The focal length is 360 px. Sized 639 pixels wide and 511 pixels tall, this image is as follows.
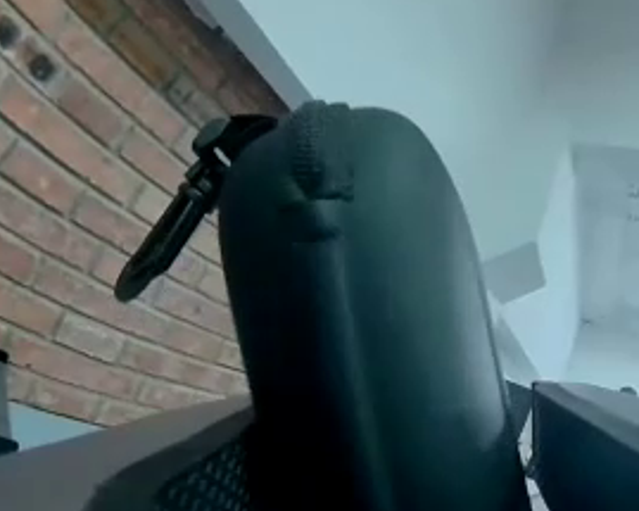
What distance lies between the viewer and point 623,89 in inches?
43.20

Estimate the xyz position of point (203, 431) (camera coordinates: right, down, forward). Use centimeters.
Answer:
(-3.0, 4.4, 8.9)

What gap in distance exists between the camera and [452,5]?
763 mm

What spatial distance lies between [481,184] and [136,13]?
1068 mm

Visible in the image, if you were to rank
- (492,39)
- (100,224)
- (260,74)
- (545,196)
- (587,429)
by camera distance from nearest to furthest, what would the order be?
(587,429) < (100,224) < (260,74) < (492,39) < (545,196)

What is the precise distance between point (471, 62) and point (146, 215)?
0.923m

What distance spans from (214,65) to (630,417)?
69.6 centimetres

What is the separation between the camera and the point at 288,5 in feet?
1.640

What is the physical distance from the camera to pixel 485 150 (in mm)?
1087

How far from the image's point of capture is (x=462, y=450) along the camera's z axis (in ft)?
0.267

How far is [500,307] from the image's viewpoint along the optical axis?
1356 millimetres

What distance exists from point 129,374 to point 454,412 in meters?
0.694

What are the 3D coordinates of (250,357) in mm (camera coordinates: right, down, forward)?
(-18, 26, 95)

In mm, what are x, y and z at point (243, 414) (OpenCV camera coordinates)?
(-22, 44, 99)

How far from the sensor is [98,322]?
0.585 meters

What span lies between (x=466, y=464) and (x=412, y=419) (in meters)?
0.021

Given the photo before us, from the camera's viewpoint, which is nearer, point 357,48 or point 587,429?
point 587,429

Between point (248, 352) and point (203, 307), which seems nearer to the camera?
point (248, 352)

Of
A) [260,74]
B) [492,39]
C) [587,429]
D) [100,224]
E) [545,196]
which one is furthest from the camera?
[545,196]

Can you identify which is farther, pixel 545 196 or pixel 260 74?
pixel 545 196

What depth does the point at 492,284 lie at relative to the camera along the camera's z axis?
1.250 metres

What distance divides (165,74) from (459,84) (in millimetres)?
749

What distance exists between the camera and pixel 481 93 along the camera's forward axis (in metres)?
0.968
